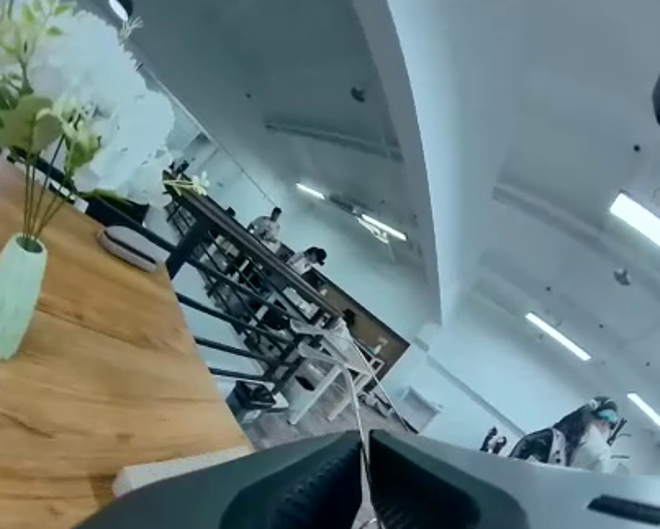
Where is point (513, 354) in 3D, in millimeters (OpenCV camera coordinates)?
(3637, 1678, 3896)

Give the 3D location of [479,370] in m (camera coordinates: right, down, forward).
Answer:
(2.928, 2.026, 4.025)

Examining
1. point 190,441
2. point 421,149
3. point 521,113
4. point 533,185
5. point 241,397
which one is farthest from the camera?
point 533,185

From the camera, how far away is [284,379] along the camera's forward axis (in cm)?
191.9

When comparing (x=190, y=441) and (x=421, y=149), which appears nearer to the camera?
(x=190, y=441)

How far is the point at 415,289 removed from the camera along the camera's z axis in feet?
17.644

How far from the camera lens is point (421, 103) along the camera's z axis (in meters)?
1.339

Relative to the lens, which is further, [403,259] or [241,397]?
[403,259]

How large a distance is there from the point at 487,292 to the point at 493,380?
1.860 meters

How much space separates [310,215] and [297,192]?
767 millimetres

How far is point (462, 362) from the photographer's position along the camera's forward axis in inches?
167.41

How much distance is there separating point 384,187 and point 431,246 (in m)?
2.795

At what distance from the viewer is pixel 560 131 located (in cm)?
178.4

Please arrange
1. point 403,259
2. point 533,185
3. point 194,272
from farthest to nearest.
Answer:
1. point 403,259
2. point 194,272
3. point 533,185

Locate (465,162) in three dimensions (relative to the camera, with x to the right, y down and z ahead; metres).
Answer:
(1.181, -0.957, 2.015)

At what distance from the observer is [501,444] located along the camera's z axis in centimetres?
295.9

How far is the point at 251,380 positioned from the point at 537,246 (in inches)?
156.58

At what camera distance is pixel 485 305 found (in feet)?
15.223

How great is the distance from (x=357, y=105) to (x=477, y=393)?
547.7 cm

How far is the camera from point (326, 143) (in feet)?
16.025

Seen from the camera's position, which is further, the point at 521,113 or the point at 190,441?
the point at 521,113

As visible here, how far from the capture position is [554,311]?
10.912 feet

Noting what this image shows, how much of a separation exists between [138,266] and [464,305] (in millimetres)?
5509
